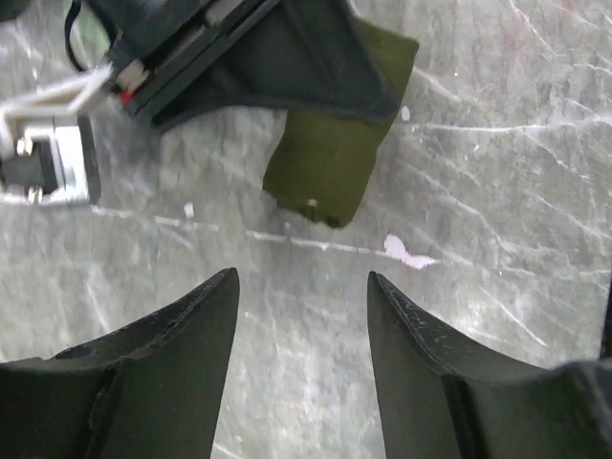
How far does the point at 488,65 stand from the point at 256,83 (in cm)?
14.7

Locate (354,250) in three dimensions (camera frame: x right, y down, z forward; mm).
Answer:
(29, 12, 247)

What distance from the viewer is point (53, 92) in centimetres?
16.5

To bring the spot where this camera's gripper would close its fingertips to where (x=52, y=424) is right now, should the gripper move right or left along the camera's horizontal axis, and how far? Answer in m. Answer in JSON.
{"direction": "left", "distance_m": 0.031}

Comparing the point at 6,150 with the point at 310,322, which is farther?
the point at 310,322

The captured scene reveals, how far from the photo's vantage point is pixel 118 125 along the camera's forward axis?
0.258 metres

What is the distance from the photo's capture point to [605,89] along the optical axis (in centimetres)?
23.5

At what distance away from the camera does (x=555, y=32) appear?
0.238m

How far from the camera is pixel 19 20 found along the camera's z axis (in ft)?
0.864

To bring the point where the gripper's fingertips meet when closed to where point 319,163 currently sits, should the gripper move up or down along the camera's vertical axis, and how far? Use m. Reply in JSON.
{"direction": "up", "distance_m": 0.050}

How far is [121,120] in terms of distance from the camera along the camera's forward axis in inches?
10.15

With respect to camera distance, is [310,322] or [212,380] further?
[310,322]

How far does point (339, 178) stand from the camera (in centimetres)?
20.2

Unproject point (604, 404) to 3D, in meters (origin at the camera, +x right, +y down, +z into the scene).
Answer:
(0.023, 0.014, 0.031)

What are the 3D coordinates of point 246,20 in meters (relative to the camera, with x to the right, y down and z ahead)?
(-0.024, -0.084, 0.166)

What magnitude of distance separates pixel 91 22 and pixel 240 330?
21.2 cm

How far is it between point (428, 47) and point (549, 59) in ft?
0.234

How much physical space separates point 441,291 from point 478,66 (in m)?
0.135

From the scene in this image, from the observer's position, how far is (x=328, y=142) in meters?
0.202

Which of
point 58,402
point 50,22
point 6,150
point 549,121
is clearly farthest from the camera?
point 50,22

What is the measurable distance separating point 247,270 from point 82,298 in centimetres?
10.5

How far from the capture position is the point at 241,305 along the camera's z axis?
0.252m

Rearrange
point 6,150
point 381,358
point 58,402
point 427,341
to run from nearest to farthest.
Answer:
1. point 58,402
2. point 427,341
3. point 381,358
4. point 6,150

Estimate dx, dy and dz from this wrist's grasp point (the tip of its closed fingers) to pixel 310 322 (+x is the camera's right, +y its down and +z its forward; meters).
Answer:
(0.004, 0.038, 0.099)

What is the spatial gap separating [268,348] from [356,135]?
0.446ft

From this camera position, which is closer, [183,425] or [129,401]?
[129,401]

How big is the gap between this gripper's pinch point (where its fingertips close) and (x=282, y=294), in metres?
0.103
